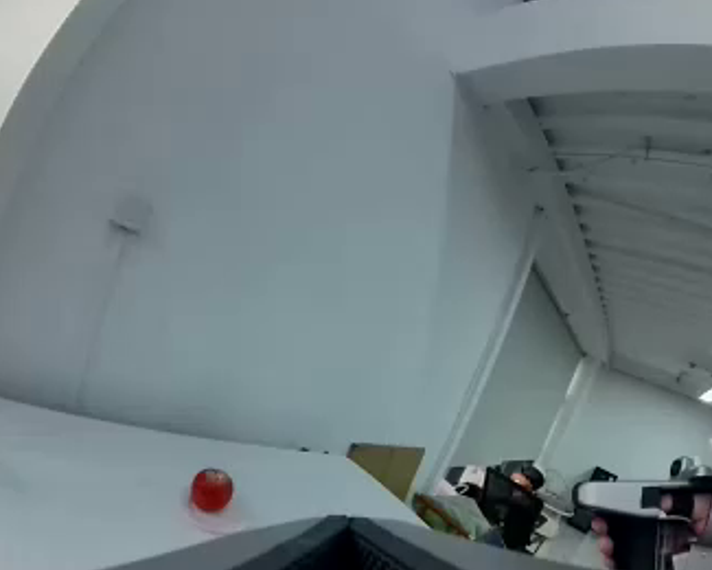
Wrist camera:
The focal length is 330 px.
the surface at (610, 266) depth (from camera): 2.7 meters.
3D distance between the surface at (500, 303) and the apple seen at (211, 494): 1.9 meters.
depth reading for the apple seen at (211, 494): 0.5 meters.
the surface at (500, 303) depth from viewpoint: 2.0 meters.
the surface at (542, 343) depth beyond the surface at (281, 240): 2.3 meters.
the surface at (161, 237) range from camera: 0.8 meters.
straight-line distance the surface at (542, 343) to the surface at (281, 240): 3.3 meters.
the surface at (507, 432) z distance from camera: 3.1 meters.
